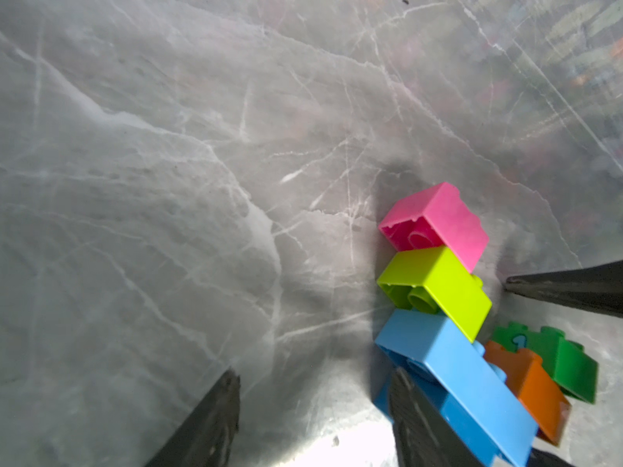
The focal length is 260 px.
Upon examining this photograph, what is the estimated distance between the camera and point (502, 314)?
14.5cm

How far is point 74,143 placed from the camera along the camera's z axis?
91 mm

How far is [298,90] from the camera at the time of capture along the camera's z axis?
4.79 inches

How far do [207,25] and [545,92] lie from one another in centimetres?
23.4

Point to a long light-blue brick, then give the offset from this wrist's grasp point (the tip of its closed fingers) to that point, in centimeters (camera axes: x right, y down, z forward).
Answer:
(464, 380), offset (5.0, -0.3, -0.6)

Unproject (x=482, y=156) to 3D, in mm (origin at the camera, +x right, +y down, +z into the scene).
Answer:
(105, -45, 157)

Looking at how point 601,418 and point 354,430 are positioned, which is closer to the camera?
point 354,430

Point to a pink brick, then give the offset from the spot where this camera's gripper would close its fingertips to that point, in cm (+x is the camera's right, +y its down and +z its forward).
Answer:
(440,222), offset (4.6, -5.5, 0.3)

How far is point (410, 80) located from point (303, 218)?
101 millimetres

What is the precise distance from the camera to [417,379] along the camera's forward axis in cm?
9.5

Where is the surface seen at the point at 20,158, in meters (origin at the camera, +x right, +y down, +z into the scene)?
(-0.092, -0.022, 0.086)

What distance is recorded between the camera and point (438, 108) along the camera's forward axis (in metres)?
0.15

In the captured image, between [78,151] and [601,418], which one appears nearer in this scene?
[78,151]

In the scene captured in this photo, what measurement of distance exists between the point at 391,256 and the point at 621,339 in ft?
0.66

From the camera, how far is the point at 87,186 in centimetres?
9.1

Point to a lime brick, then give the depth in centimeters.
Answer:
(440, 287), 9.3 centimeters

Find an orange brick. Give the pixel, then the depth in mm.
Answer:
(533,384), 101 mm

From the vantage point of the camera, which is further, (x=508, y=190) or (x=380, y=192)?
(x=508, y=190)

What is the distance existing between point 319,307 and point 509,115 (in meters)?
0.18

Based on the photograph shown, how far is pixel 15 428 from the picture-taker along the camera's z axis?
0.08 m

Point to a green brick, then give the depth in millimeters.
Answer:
(557,355), 107 millimeters

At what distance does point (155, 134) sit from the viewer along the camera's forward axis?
9.9 cm
